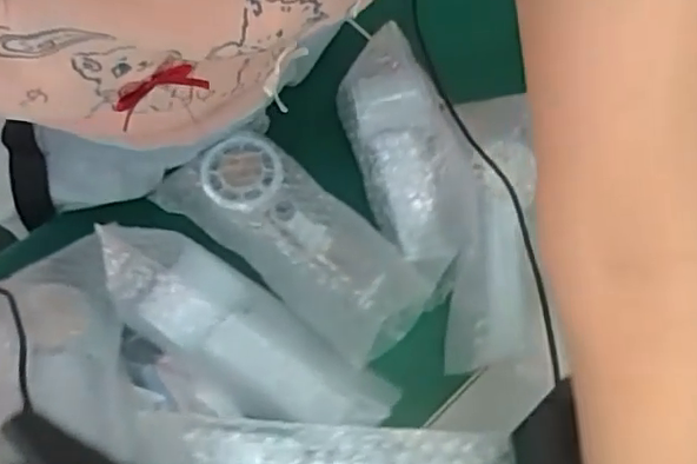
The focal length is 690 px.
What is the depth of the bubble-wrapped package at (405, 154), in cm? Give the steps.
Edge pixels: (374, 33), (453, 257)
Actual size ≈ 17.3 cm
Apparent size = √((453 − 374)² + (257 − 33)²) = 238 px
Depth = focal length × actual size ÷ apparent size = 690 × 17.3 ÷ 238 = 50.2 cm
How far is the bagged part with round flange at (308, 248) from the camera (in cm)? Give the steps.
Edge pixels: (193, 159), (408, 331)
Actual size ≈ 19.5 cm
Apparent size = √((408 − 193)² + (331 − 159)²) = 275 px
Depth = focal length × actual size ÷ apparent size = 690 × 19.5 ÷ 275 = 48.9 cm
